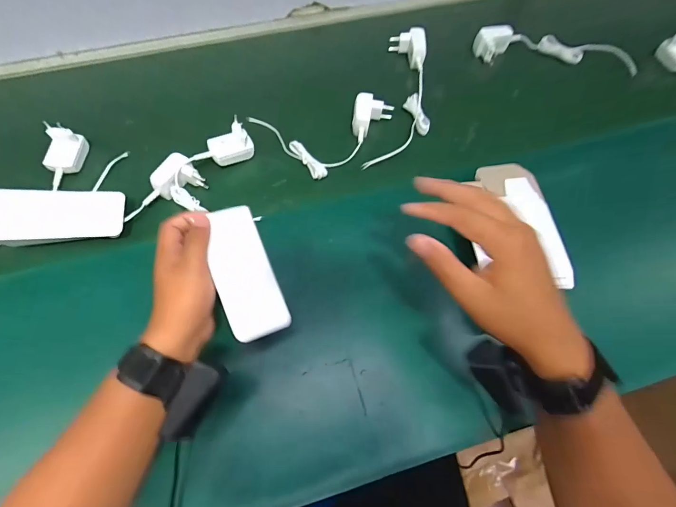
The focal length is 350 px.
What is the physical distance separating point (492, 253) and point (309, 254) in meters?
0.25

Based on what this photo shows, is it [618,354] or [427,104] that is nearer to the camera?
[427,104]

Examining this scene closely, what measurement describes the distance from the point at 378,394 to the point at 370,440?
48mm

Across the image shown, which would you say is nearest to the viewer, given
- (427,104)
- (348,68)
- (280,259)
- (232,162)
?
(280,259)

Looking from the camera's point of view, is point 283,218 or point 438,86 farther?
point 438,86

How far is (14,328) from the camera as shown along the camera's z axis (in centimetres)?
42.3

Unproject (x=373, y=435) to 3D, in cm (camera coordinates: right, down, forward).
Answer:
(3.8, 19.8, 37.9)

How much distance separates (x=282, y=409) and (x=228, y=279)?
6.47 inches

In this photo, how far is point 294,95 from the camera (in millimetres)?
727

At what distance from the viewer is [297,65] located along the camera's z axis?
0.71m

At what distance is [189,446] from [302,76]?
0.67m

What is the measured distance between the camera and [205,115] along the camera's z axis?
678mm

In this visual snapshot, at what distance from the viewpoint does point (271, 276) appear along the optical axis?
39.0cm

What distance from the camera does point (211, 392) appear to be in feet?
1.01

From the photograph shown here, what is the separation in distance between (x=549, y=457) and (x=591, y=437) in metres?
0.07

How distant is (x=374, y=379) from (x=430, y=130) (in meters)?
0.41

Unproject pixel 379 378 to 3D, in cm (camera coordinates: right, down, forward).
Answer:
(4.8, 14.5, 40.6)

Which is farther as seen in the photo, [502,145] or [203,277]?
[502,145]

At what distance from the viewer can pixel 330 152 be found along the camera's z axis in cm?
75.1

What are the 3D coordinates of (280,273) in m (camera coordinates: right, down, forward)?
(-0.073, 0.026, 0.442)

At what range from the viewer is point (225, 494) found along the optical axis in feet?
1.19

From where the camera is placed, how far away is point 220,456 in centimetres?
37.5

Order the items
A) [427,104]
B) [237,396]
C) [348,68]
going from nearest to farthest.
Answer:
[237,396]
[427,104]
[348,68]
